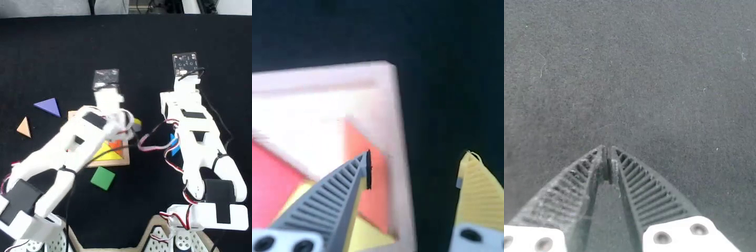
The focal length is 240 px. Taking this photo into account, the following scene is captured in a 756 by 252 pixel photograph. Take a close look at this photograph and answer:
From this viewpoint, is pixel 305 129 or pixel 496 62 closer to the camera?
pixel 305 129

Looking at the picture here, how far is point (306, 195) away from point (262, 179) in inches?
2.15

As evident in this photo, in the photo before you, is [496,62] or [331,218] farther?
[496,62]

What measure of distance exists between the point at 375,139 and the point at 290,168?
2.05 inches

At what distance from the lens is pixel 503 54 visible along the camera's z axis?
164mm

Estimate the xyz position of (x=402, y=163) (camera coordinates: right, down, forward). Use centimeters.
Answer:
(1.6, 2.4, 15.3)

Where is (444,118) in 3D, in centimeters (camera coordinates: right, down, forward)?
(4.5, -0.5, 16.0)

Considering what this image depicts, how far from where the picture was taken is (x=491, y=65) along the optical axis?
163 millimetres

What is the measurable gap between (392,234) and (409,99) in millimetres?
87

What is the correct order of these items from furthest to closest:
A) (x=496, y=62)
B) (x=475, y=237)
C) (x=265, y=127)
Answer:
(x=496, y=62) → (x=265, y=127) → (x=475, y=237)

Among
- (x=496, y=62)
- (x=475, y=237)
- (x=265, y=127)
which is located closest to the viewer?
(x=475, y=237)

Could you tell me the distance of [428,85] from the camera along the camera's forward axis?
0.15 m

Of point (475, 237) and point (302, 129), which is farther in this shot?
point (302, 129)

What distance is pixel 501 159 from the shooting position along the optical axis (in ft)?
0.56

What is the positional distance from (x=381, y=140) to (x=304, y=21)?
0.08m

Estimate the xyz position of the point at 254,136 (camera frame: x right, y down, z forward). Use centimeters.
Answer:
(-6.9, 0.6, 13.6)

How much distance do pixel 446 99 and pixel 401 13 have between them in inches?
2.46

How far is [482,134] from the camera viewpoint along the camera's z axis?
0.17 meters

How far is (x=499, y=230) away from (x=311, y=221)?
6.1cm

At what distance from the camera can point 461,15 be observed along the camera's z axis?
0.16 m

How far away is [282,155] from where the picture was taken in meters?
0.14

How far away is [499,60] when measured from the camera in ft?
0.54

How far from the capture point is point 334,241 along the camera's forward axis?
2.97 inches
